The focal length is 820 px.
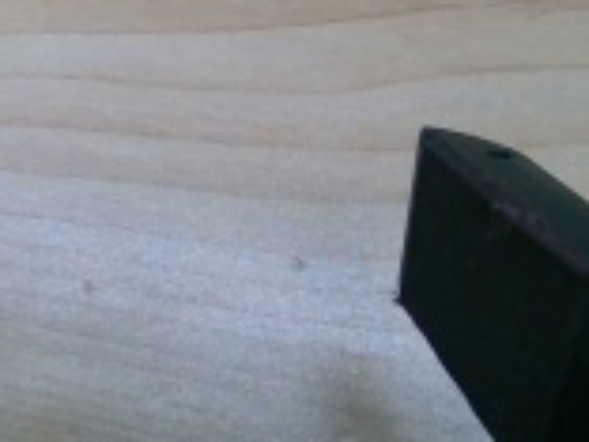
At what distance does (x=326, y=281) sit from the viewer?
0.13m

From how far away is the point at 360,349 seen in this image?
12.8cm

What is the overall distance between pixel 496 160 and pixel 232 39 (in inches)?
2.81

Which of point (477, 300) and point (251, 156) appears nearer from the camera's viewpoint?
point (477, 300)

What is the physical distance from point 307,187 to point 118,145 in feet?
0.11

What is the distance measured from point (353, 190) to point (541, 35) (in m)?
0.05

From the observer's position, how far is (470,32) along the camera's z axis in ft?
0.52

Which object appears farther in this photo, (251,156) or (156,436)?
(251,156)

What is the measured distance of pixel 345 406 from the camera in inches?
4.87

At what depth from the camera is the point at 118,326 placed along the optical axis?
0.410 feet

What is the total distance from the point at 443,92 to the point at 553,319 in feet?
0.26

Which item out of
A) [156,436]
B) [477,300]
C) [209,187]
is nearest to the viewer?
[477,300]

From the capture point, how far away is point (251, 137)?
14.4cm

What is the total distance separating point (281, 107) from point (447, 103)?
0.095ft

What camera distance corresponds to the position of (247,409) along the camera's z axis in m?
0.12

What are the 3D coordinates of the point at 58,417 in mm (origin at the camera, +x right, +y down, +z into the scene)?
(-34, 29, 117)

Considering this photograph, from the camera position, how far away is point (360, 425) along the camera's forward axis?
122 millimetres

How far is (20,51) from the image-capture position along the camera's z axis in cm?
14.8

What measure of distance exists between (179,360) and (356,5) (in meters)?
0.08

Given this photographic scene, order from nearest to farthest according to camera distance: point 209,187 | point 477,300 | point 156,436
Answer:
point 477,300 → point 156,436 → point 209,187

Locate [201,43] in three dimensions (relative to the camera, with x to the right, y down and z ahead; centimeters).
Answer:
(-1.7, -3.3, 15.3)

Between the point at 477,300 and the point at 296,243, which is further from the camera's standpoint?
the point at 296,243

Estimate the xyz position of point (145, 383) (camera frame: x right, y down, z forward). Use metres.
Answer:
(-0.022, 0.024, 0.121)
